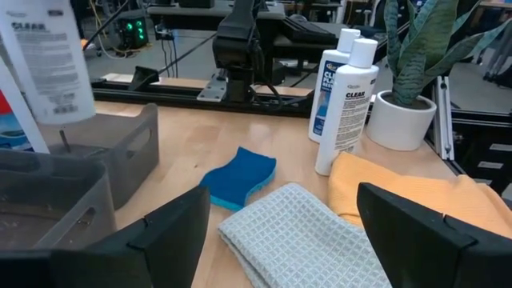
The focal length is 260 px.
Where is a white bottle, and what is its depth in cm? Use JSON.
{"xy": [356, 74], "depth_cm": 29.6}
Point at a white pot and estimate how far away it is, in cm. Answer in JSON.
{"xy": [398, 124], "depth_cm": 41.6}
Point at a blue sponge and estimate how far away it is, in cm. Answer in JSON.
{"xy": [235, 180], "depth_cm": 33.0}
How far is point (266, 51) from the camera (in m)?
0.860
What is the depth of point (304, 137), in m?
0.463
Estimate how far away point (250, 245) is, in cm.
24.1
